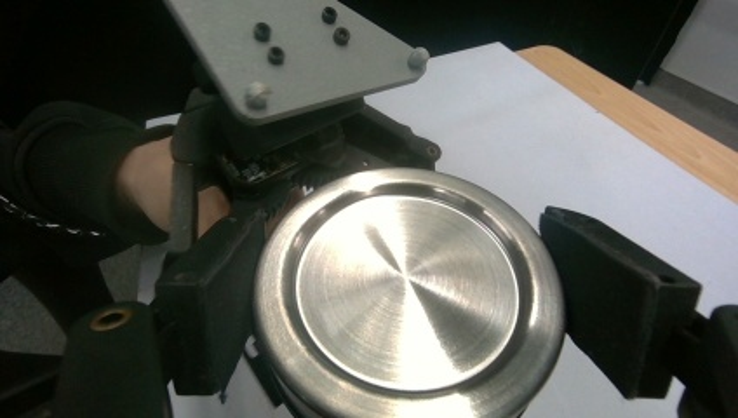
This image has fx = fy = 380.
What is the depth value of the round brushed-metal lid at [409, 291]? A rough figure will do.
0.08 meters
what depth is the point at [199, 248] at
A rough figure will do.
0.07 meters
Ranking the point at [430, 216] and the point at [429, 103] by distance from the camera, which comes out farther?
the point at [429, 103]
What's the spatial distance between the point at [289, 175] and the round brushed-metal lid at [409, 291]? A rough figure will do.
0.09 meters
In this picture, how far from the camera is the point at [509, 300]? A rough figure will do.
0.08 meters
I need the actual distance from the point at [509, 300] to the point at [686, 354], not the on-screen one. A rough figure will do.
0.03 meters
I need to know: is the point at [354, 60] nearer the camera than the point at [289, 175] is? Answer yes or no.
yes
What's the distance to the point at [686, 354] from the camera position? A rough figure will do.
0.06 meters
